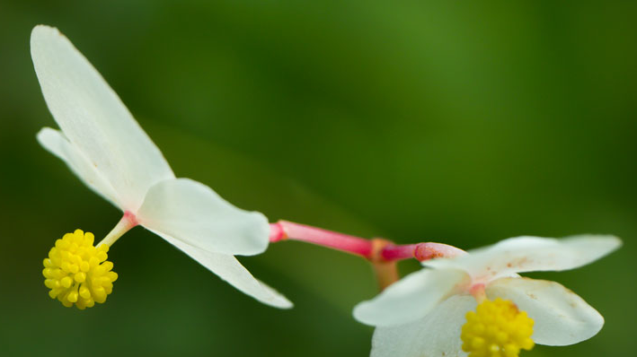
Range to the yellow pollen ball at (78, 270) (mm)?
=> About 97 mm.
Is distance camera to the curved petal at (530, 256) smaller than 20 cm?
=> Yes
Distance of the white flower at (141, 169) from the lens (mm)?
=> The white flower at (141, 169) sits about 92 mm away.
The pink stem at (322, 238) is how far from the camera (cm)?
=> Depth: 9.8 cm.
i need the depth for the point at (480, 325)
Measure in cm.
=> That's 9.1 cm.
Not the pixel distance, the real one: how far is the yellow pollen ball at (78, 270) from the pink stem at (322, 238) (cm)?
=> I get 1.9 cm.
